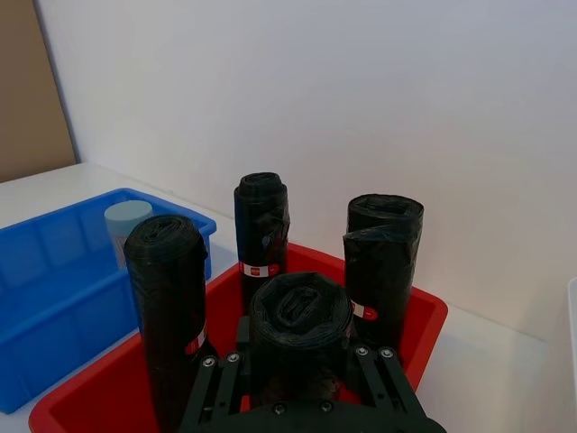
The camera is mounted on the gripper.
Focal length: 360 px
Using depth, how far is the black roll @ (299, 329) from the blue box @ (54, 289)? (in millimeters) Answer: Approx. 374 mm
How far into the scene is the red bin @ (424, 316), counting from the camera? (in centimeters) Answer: Approx. 29 cm
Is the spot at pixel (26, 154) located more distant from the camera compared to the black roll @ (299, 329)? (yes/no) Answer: Yes
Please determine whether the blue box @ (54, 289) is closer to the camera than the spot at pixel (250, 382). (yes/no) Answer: No
